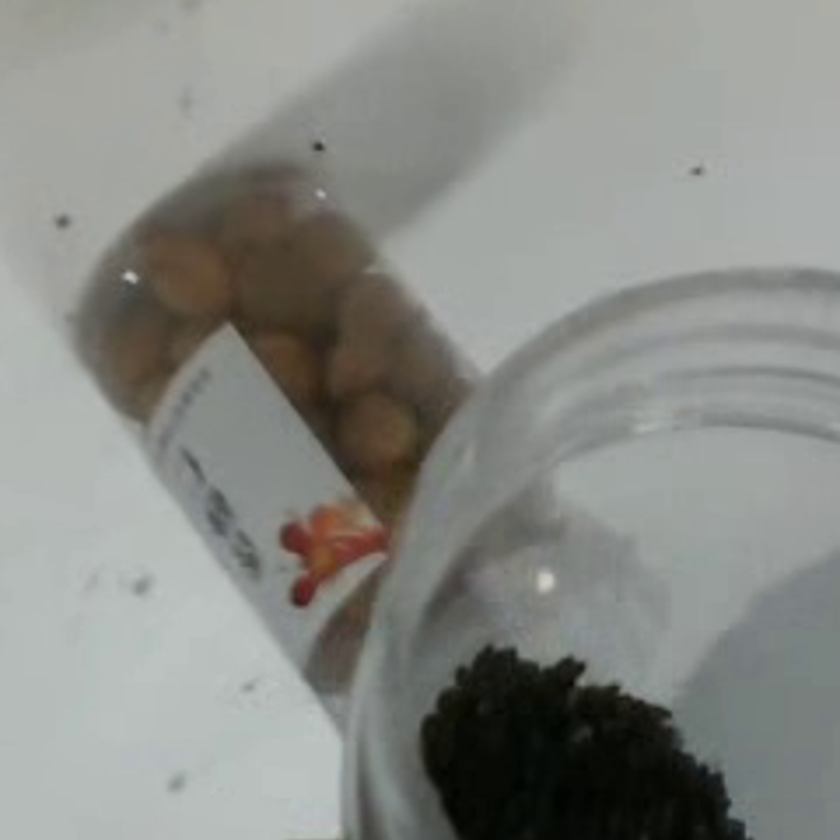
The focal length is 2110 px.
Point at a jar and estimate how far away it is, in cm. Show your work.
Pixel: (285, 379)
Endpoints: (183, 501), (426, 318)
Apparent size = sqrt((426 - 183)^2 + (501 - 318)^2) = 304 px
Actual size: about 5.9 cm
Distance = focal length * actual size / apparent size = 2110 * 5.9 / 304 = 41.0 cm
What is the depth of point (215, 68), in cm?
39.1
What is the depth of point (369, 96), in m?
0.426
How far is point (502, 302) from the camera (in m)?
0.529
